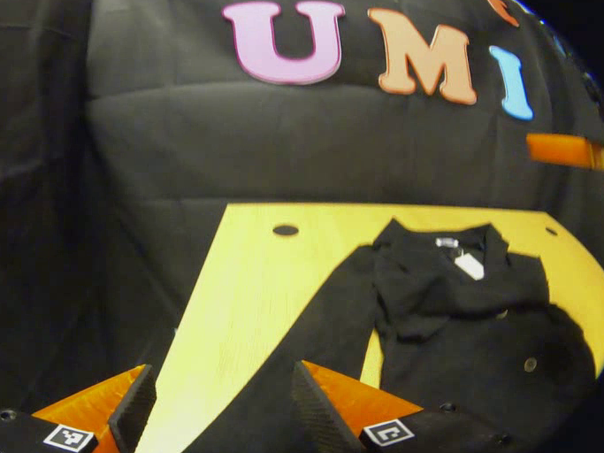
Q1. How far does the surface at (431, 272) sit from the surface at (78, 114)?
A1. It comes to 82.8 centimetres.

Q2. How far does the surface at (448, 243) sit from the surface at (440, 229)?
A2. It comes to 9.2 centimetres.

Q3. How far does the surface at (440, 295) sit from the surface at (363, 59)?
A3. It comes to 62.8 centimetres.

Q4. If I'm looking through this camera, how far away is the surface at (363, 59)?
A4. 58.9 centimetres.

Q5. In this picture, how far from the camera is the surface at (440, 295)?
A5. Approximately 31.4 centimetres.

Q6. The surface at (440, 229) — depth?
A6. 58.4 centimetres, roughly.

